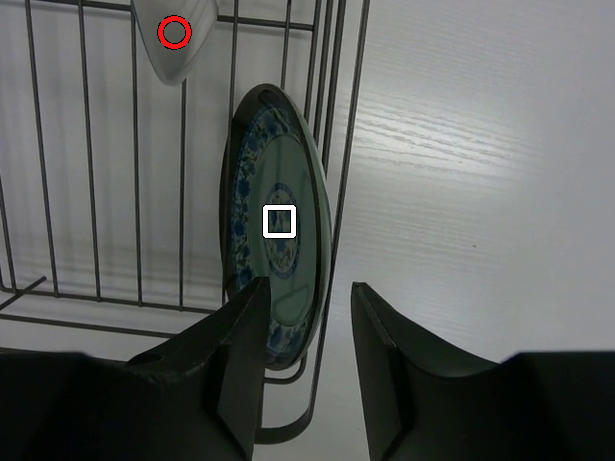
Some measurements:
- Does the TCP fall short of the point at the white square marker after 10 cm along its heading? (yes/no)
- No.
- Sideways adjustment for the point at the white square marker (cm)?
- Left by 1.5 cm.
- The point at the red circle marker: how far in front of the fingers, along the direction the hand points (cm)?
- 6.4 cm.
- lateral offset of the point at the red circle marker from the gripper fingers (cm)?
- Left by 4.8 cm.
